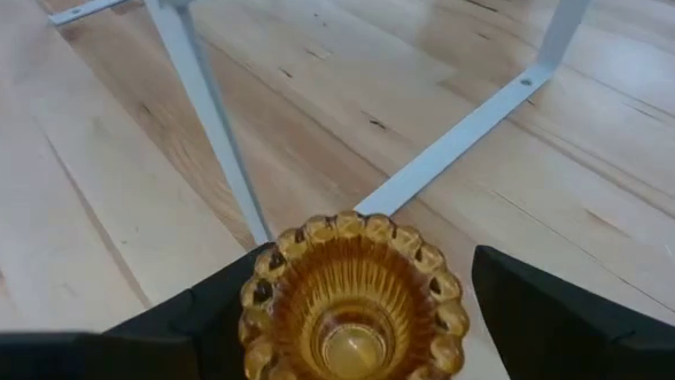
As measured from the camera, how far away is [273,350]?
0.218 feet

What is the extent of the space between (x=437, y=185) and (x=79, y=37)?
0.29 m

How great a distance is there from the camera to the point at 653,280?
150 mm

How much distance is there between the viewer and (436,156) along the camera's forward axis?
0.641 feet

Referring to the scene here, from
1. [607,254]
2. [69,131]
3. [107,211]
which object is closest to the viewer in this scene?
[607,254]

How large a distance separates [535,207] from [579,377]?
0.12 metres

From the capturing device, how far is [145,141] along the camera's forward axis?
21.4 centimetres

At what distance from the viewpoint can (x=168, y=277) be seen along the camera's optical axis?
16.2cm

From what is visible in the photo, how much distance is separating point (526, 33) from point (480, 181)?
0.14 meters

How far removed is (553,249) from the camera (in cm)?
16.1

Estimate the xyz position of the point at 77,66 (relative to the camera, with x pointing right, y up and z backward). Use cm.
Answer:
(-18.2, 8.7, -26.3)

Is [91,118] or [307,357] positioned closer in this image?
[307,357]

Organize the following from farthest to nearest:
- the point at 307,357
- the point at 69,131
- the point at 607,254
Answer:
the point at 69,131, the point at 607,254, the point at 307,357

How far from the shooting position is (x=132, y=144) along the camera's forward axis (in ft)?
0.70

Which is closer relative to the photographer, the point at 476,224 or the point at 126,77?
the point at 476,224

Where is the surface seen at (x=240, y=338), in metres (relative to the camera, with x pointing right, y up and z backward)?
(-0.019, -0.029, -0.073)

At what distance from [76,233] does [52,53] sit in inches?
6.87

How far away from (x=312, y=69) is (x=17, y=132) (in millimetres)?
182

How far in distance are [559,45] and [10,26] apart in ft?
1.32

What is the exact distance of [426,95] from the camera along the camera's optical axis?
22.6 centimetres

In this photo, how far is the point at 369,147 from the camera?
0.20 metres

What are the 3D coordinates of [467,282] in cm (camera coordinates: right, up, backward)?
(5.5, -3.9, -15.5)

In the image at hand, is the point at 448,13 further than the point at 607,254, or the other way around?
the point at 448,13
